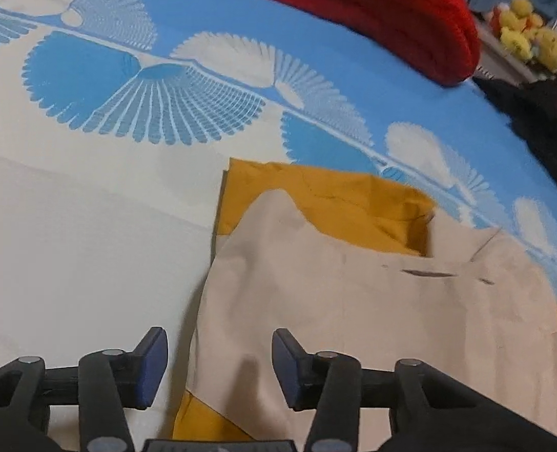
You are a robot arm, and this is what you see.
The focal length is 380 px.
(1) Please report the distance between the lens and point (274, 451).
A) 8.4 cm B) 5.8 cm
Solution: B
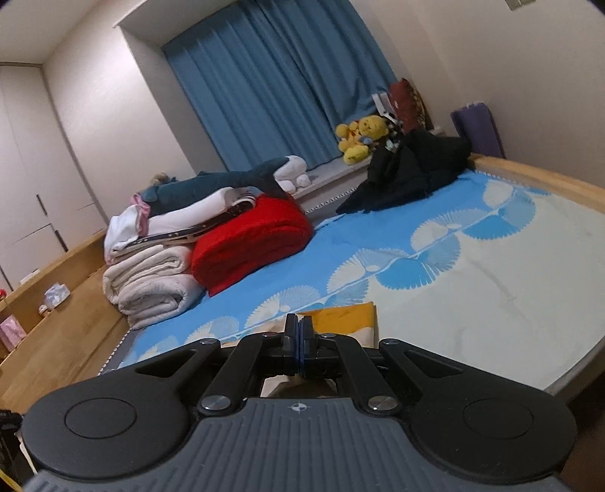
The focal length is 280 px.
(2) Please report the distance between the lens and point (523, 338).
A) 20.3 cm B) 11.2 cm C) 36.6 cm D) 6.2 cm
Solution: C
